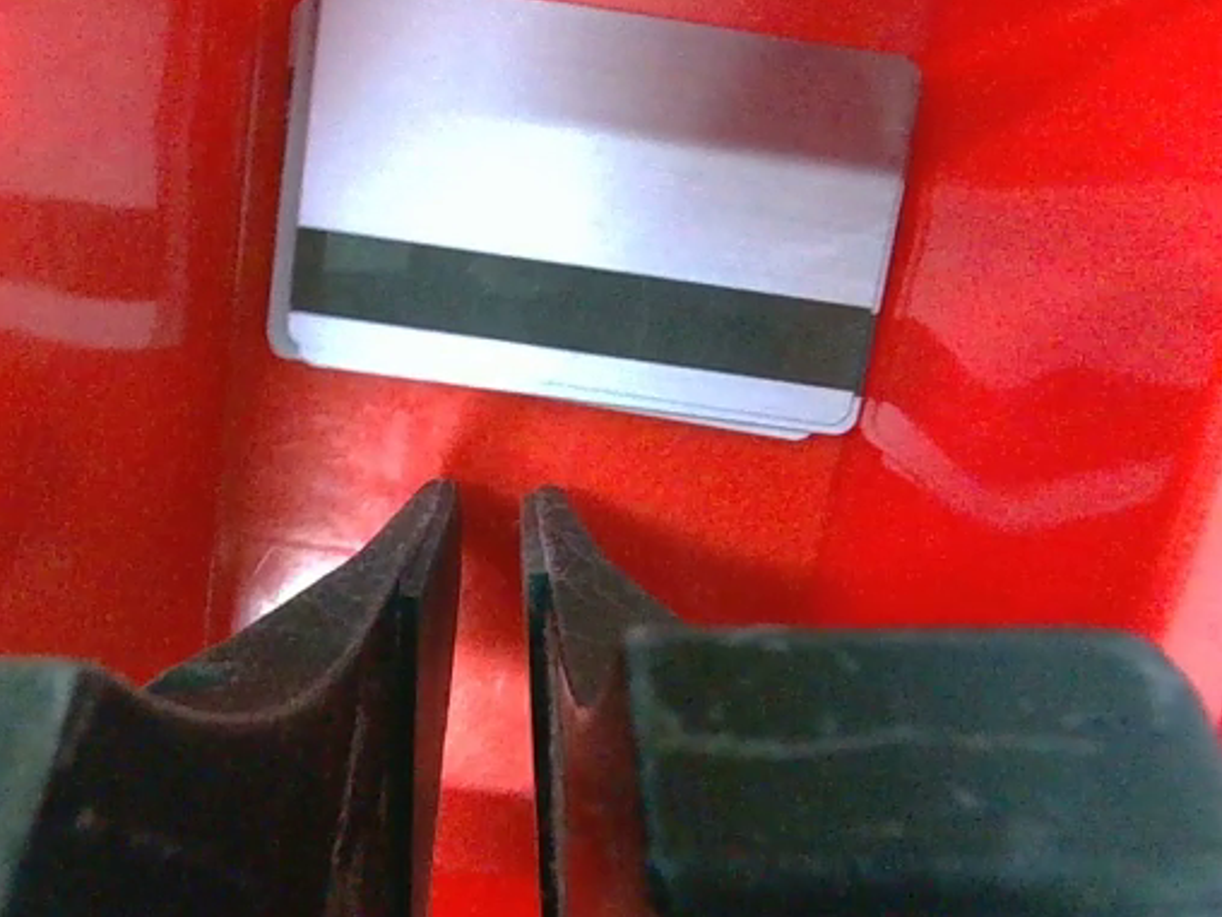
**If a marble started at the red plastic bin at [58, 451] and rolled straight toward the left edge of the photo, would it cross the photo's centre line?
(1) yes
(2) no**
2

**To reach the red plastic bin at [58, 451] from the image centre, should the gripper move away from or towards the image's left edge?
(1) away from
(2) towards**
2

